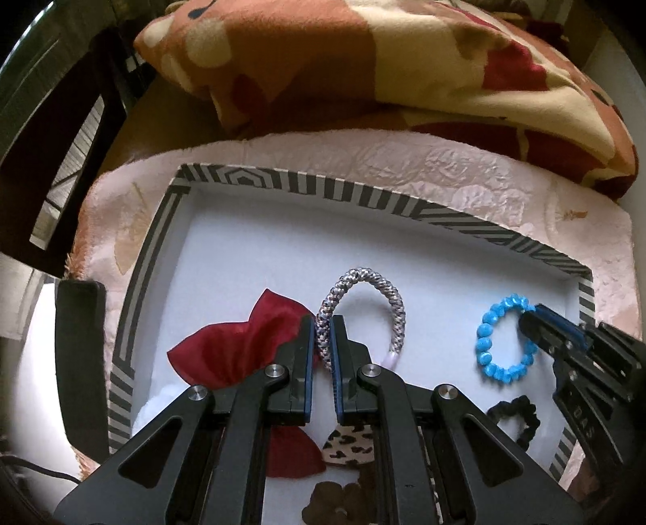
Which of these is closer to the viewer: point (112,316) or the red fabric bow located at (238,343)? -> The red fabric bow located at (238,343).
point (489,343) further from lens than point (156,169) -> No.
Less than 4cm between the lens and the patterned blanket located at (383,61)? -> No.
Work out how far point (170,115) is from the camera's viewpoint. -> Roughly 20.4cm.
Guess how far point (153,324) is from the lens. -> Roughly 12.6cm.
What's the length of the vector from the patterned blanket located at (383,61) to the red fabric bow located at (238,343)? -> Roughly 17.4cm.
what is distance of point (271,295) to the camera -> Roughly 12.4cm.
